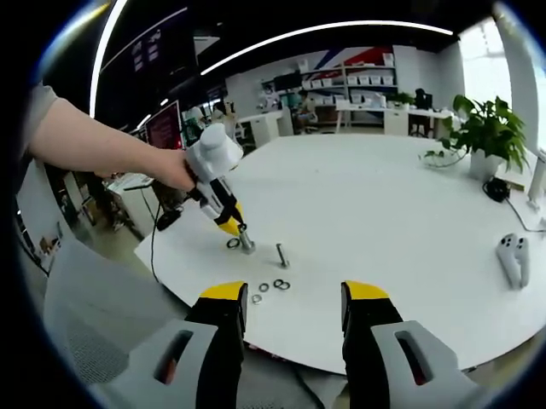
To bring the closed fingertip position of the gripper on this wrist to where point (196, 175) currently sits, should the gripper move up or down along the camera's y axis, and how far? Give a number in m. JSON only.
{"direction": "up", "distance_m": 0.101}

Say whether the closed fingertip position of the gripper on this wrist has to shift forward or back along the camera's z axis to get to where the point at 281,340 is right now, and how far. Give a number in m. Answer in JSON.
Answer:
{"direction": "forward", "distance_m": 0.083}

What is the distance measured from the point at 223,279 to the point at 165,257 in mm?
223

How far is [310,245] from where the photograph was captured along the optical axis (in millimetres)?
364

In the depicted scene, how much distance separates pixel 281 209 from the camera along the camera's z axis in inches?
19.50

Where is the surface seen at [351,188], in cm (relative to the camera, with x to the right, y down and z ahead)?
(19.2, -4.7, 51.6)

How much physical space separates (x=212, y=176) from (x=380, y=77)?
5321mm

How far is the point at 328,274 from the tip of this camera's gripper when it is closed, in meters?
0.19

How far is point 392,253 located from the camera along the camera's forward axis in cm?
29.8

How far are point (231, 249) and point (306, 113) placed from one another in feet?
15.00

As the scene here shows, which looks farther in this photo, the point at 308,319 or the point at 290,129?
the point at 290,129

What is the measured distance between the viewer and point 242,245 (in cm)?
37.2

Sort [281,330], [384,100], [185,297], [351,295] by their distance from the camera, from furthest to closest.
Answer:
[384,100]
[185,297]
[281,330]
[351,295]

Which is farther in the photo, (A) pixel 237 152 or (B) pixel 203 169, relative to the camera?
(A) pixel 237 152

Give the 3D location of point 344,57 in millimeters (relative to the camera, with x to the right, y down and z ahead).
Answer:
(1631, -4172, 3665)

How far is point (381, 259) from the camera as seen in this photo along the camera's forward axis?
0.963 ft

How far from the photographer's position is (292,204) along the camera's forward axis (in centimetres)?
50.7

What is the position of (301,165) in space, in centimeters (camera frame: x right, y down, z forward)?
(6.2, -16.0, 73.3)

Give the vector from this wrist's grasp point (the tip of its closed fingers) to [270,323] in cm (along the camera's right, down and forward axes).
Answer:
(-3.6, 13.1, 11.0)

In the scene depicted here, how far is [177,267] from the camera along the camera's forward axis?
14.62 inches

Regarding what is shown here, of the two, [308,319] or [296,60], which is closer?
[308,319]

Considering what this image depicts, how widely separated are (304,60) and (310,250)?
5807 millimetres

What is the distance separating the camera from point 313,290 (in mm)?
276

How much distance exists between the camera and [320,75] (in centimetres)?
426.0

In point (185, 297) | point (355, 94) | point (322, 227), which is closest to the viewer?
point (185, 297)

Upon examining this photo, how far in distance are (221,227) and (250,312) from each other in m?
0.16

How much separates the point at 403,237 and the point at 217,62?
19.010 ft
